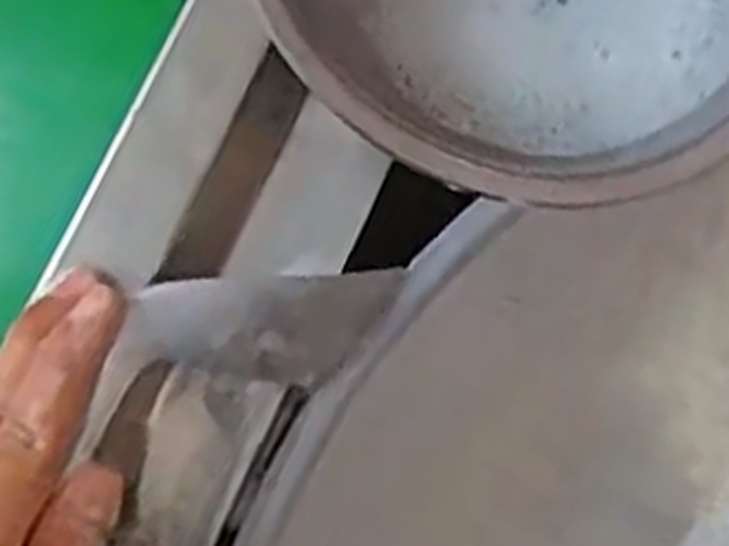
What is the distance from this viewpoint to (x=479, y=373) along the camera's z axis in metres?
0.44

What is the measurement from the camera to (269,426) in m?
0.41

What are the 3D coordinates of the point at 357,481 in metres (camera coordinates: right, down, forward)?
(-0.001, 0.066, 0.426)

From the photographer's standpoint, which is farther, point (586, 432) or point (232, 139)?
point (586, 432)

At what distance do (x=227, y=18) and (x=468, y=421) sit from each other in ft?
0.51

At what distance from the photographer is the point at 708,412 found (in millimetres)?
490

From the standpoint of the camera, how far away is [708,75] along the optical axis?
38.5 cm

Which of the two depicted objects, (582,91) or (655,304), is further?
(655,304)

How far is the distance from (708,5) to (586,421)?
0.534 feet

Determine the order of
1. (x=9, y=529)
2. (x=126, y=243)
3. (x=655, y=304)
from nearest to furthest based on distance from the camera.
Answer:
1. (x=9, y=529)
2. (x=126, y=243)
3. (x=655, y=304)

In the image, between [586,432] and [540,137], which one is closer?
[540,137]

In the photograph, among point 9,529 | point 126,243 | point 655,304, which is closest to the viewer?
point 9,529

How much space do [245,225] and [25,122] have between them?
1.186ft

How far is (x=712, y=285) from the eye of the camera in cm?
46.3

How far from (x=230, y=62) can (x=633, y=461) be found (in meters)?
0.21

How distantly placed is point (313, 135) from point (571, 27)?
87 millimetres

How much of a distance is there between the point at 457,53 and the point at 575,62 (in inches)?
1.45

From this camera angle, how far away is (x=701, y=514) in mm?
502

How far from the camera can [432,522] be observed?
450 millimetres

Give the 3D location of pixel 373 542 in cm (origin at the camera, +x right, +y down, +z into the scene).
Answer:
(0.4, 8.7, 43.7)

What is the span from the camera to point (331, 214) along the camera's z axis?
0.40m

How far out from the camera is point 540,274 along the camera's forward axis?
433mm

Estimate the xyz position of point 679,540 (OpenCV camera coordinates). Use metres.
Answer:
(0.122, 0.104, 0.502)
